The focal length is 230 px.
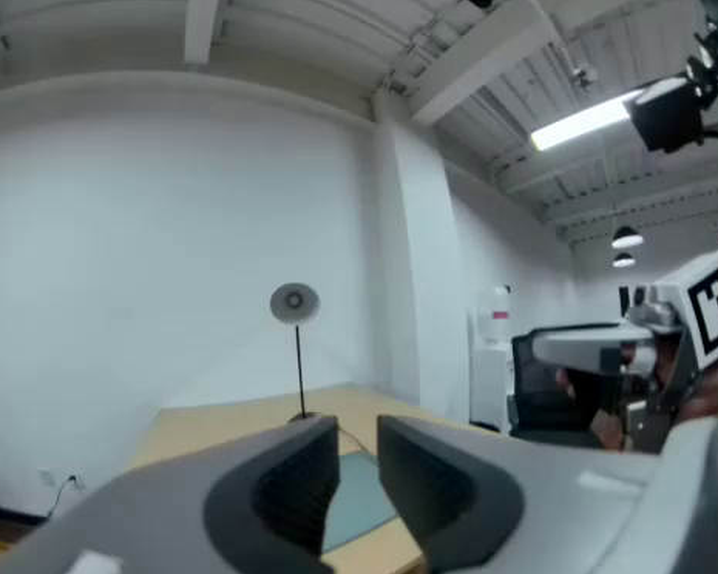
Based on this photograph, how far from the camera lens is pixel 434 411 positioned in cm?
113.7

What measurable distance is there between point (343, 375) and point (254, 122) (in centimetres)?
148.1

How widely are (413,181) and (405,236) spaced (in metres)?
0.393

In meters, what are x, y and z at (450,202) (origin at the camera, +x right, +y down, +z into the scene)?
(0.609, -0.563, 1.486)

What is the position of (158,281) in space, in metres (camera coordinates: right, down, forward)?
(-0.851, -0.037, 0.789)

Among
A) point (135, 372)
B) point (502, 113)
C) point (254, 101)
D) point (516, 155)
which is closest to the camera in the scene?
point (135, 372)

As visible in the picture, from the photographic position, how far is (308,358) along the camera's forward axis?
107.6 cm

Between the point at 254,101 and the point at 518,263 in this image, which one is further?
the point at 518,263

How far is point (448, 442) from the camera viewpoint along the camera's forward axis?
70mm

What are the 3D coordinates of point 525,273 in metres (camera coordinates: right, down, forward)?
(2.051, -0.186, 2.584)

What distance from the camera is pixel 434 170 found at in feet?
4.880

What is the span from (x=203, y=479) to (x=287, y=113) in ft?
5.449

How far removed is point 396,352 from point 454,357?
1.159 feet

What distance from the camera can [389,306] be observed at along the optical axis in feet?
4.299

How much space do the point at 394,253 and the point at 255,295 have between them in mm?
776

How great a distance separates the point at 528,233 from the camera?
9.350 ft

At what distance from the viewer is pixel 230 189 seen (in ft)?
3.262

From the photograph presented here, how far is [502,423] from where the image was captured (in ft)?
4.465

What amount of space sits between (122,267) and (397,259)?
1342 mm

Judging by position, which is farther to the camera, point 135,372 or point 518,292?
point 518,292

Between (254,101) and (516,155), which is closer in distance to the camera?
(254,101)

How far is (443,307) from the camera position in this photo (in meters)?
1.283

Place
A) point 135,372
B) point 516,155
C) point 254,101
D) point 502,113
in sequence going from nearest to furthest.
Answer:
point 135,372 → point 254,101 → point 502,113 → point 516,155
